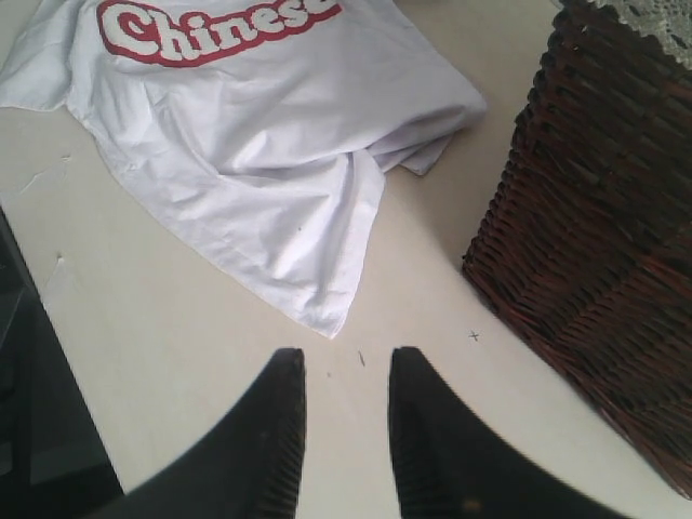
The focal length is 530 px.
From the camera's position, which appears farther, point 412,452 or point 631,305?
point 631,305

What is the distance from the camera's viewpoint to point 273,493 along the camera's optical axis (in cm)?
7.4

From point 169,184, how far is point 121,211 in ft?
0.176

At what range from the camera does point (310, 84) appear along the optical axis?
0.602m

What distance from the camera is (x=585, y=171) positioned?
1.026 feet

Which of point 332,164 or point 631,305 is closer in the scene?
point 631,305

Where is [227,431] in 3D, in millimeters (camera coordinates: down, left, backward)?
(30, 18, -82)

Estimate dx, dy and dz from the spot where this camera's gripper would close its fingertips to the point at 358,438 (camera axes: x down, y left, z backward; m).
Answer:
(0.133, -0.011, -0.327)

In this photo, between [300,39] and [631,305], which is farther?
[300,39]

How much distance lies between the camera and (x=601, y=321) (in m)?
0.378

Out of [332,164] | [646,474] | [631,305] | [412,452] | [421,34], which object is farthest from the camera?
[421,34]

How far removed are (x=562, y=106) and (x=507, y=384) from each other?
0.870 feet

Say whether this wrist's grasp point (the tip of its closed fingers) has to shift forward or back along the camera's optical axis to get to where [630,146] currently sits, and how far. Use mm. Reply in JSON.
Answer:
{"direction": "forward", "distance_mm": 157}

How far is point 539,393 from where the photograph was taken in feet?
1.540

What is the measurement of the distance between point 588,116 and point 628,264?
94 mm

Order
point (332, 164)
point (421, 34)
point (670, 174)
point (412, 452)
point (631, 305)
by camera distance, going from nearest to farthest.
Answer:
point (412, 452) → point (670, 174) → point (631, 305) → point (332, 164) → point (421, 34)

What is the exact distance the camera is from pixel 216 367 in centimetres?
47.2

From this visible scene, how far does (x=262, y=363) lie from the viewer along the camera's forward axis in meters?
0.474

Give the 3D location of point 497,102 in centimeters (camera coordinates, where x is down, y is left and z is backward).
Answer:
(-15.9, -18.0, -62.5)

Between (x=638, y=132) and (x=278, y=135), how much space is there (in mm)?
362

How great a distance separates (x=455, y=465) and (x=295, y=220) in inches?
18.39

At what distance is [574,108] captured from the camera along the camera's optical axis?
0.297 m

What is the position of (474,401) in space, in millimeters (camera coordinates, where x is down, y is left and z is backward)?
(142, -113, -465)

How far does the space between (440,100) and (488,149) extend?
0.077 metres

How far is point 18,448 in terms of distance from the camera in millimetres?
548

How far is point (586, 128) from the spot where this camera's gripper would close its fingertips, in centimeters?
24.0

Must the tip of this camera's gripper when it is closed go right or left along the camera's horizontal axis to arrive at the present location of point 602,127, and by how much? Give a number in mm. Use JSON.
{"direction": "right", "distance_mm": 136}
